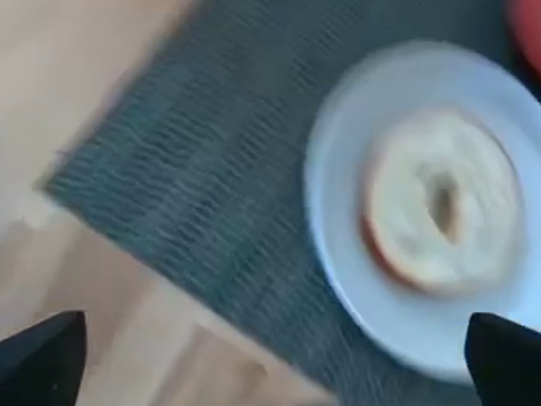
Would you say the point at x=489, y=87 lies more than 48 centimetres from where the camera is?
No
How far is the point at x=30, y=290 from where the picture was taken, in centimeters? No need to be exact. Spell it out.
Twenty-four centimetres
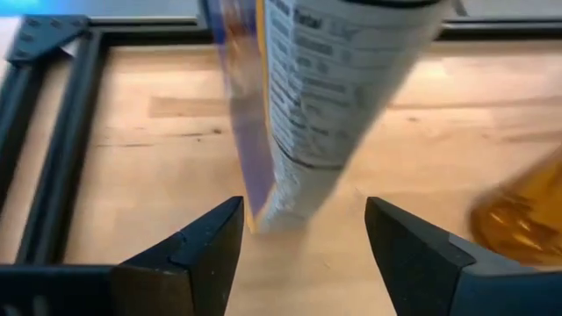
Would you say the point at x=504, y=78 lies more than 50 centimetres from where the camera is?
No
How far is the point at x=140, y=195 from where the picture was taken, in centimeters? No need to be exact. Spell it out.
Twenty-five centimetres
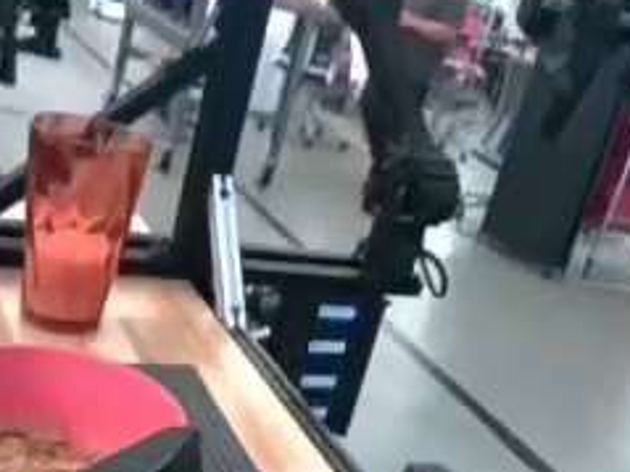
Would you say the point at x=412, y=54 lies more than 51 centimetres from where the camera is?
Yes
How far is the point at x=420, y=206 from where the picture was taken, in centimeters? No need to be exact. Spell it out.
Ninety-six centimetres
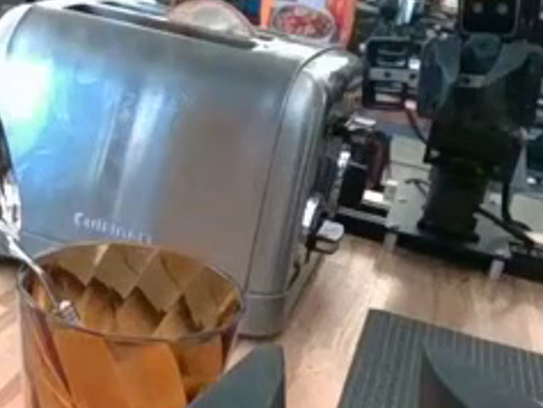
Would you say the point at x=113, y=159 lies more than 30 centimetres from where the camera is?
Yes
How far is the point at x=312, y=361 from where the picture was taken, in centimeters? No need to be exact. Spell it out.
Fifty centimetres
